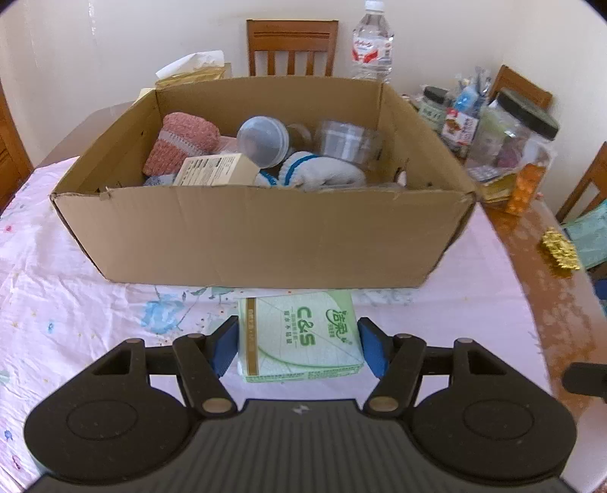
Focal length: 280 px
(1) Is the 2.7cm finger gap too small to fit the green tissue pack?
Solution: Yes.
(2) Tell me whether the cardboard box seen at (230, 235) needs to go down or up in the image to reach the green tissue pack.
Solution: down
